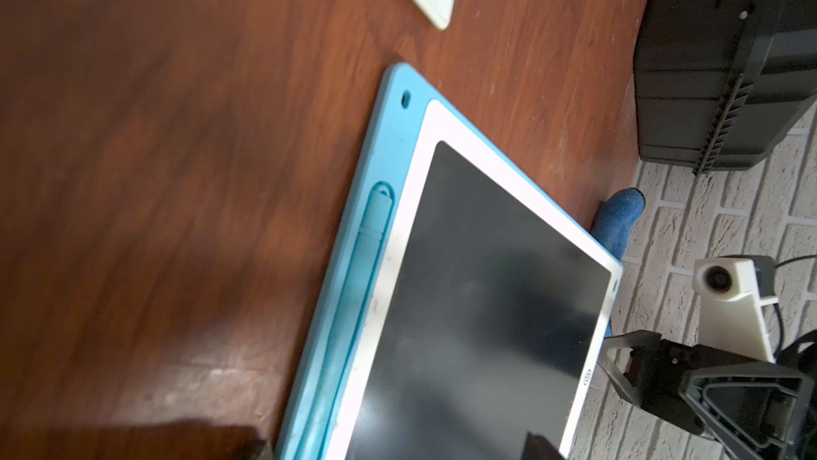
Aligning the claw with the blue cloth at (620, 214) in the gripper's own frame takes 26 cm right and 6 cm down.
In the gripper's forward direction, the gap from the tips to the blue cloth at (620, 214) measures 33 cm.
